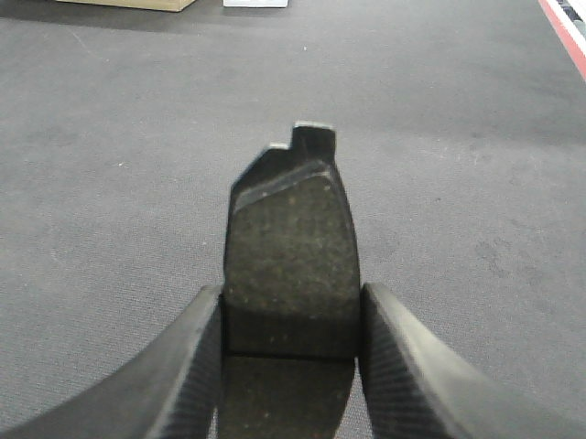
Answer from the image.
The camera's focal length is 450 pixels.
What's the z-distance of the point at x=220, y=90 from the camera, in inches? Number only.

27.6

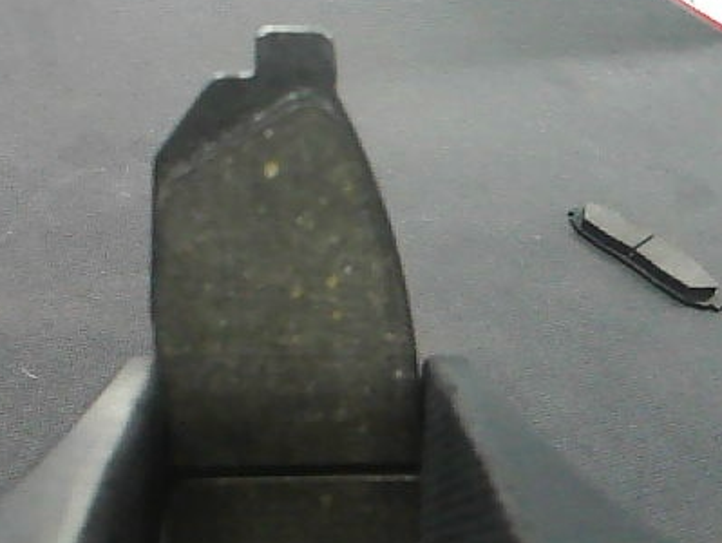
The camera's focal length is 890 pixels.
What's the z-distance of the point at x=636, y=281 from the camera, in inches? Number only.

23.8

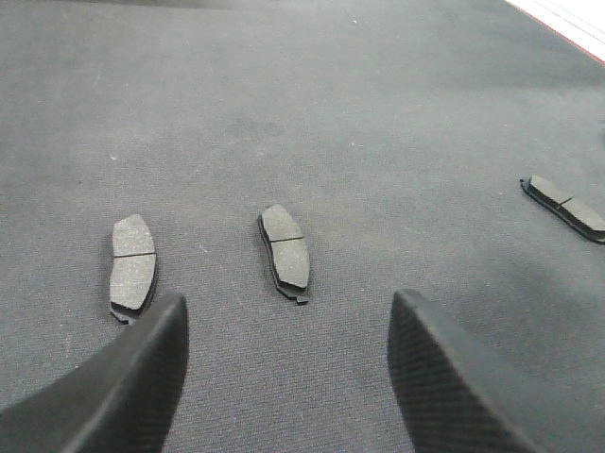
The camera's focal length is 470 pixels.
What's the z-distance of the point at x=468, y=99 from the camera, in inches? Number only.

27.9

